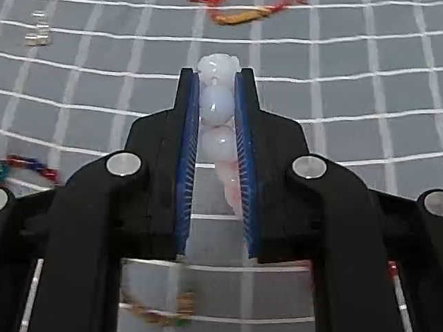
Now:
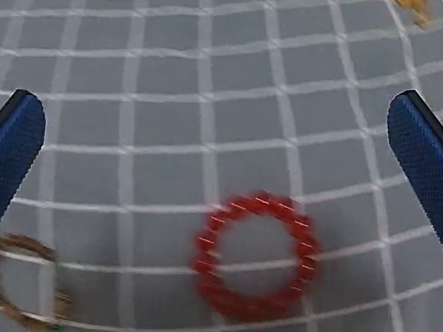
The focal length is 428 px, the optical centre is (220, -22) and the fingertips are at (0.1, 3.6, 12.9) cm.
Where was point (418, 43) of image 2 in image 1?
out of view
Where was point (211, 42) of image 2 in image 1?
[320, 70]
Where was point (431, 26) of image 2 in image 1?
out of view
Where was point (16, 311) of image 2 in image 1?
[143, 309]
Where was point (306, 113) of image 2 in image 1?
[401, 135]
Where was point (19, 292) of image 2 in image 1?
[147, 292]
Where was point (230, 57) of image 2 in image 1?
[337, 82]
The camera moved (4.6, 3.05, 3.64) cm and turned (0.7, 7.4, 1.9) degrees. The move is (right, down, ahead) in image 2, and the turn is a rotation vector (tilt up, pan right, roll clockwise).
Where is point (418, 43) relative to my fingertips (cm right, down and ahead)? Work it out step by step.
Same point in image 1: out of view, so can't triangulate
Depth ≈ 29.3 cm
Right of the camera ≈ 14.8 cm
Down from the camera ≈ 4.8 cm
Offset = (right, down, depth) − fingertips = (14.8, 4.8, 29.3) − (0.1, 3.6, 12.9) = (14.7, 1.2, 16.4) cm
If I closed now, would that point be between the fingertips? no
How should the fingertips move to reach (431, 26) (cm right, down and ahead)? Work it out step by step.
Same point in image 1: out of view, so can't triangulate
Depth ≈ 30.3 cm
Right of the camera ≈ 16.4 cm
Down from the camera ≈ 3.7 cm
Offset = (right, down, depth) − fingertips = (16.4, 3.7, 30.3) − (0.1, 3.6, 12.9) = (16.3, 0.1, 17.4) cm
If I closed now, would that point be between the fingertips? no
